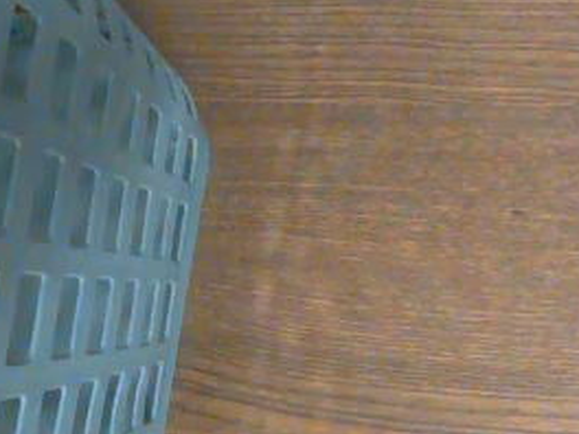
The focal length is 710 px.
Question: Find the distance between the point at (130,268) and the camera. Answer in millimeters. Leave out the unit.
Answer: 299

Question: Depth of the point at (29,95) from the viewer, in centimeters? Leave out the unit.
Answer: 21

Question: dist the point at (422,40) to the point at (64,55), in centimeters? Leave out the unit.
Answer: 20

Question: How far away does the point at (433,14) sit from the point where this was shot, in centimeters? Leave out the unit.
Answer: 37

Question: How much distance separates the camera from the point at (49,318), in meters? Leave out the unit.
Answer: 0.23

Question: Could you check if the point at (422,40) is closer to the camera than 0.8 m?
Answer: yes

